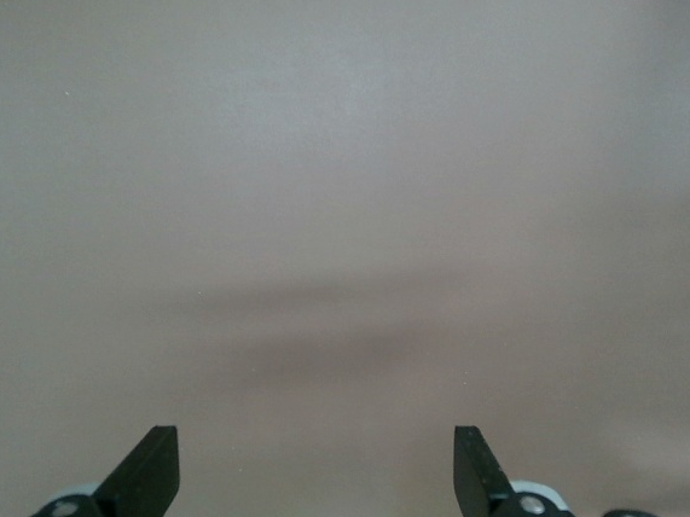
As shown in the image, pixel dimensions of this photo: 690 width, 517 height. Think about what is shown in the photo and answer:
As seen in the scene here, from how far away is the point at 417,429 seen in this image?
66.0cm

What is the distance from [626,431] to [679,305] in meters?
0.199

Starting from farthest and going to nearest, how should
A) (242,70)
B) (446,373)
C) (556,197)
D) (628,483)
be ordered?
(628,483) > (446,373) > (556,197) > (242,70)

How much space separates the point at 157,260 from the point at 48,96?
0.754ft

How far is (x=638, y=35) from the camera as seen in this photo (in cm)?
56.9

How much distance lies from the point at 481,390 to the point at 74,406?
1.827 feet

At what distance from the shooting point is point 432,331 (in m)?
0.632

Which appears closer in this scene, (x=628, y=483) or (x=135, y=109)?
(x=135, y=109)

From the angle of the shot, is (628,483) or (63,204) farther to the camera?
(628,483)

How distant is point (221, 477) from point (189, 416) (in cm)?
10.4

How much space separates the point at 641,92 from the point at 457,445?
0.598m

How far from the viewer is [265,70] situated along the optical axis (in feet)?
1.828

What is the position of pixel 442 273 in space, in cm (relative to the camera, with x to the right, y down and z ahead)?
(12.9, 2.0, 61.7)

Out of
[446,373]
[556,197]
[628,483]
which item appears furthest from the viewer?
[628,483]

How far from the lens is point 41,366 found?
616 mm

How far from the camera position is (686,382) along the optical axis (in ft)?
2.185

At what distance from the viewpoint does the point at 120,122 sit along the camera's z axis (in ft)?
1.841

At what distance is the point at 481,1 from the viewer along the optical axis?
0.553 m

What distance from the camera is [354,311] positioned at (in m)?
0.621

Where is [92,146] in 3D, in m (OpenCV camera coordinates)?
(-0.306, -0.136, 0.565)

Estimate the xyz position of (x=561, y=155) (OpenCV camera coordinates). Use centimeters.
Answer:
(27.7, -13.2, 59.4)

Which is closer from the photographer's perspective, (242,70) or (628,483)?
(242,70)
